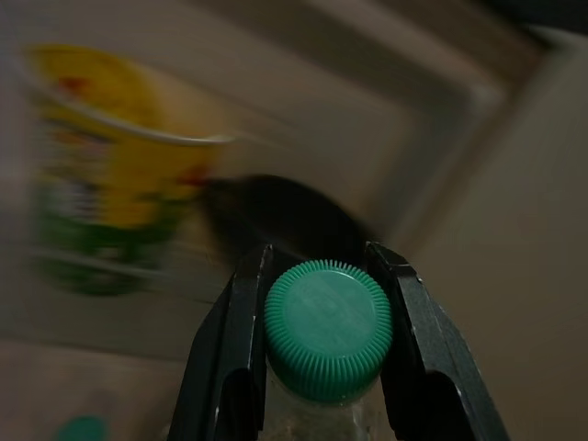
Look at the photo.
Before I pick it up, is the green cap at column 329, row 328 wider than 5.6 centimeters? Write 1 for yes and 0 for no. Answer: 0
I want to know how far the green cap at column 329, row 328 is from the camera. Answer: 2.9 inches
